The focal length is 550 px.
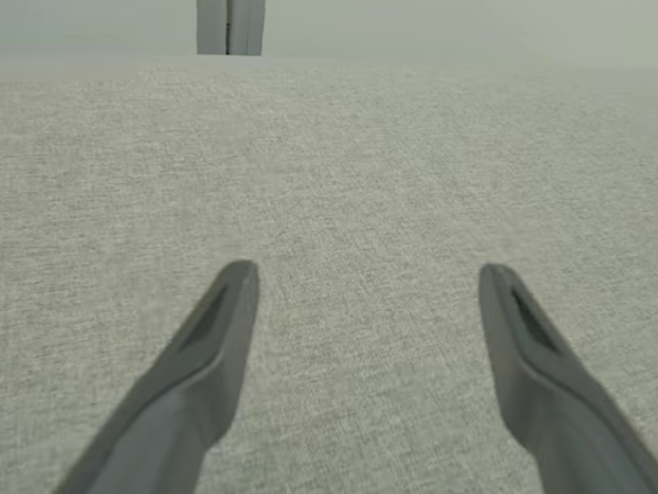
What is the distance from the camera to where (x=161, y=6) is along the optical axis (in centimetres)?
59.4

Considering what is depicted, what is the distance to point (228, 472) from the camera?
0.431 feet

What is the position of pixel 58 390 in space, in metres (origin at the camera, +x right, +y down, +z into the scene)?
(-0.069, 0.037, 0.141)

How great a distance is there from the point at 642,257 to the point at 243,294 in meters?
0.195

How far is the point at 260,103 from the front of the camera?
0.279 m

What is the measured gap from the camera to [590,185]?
262 millimetres

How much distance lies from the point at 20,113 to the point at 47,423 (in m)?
0.162

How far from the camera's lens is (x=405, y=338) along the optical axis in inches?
6.67

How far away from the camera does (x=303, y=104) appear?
285mm

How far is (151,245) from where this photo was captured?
18.5 centimetres

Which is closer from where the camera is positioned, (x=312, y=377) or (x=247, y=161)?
(x=312, y=377)

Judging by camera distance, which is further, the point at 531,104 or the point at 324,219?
the point at 531,104

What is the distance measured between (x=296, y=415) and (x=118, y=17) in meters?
0.570

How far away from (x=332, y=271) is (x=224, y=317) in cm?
10.1

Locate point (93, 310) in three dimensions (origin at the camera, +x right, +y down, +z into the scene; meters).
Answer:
(-0.068, 0.018, 0.162)

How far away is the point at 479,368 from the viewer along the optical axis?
165 millimetres

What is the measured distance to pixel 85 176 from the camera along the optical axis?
21.0 cm

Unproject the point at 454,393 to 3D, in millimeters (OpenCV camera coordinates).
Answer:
(37, 43, 157)

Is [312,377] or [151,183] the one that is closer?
[312,377]

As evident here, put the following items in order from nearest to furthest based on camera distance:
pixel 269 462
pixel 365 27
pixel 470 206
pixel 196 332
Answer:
pixel 196 332
pixel 269 462
pixel 470 206
pixel 365 27

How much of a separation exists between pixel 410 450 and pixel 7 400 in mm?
103

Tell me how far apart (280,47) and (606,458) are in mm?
669

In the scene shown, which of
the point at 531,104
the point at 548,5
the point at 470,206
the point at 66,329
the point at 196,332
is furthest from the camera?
the point at 548,5
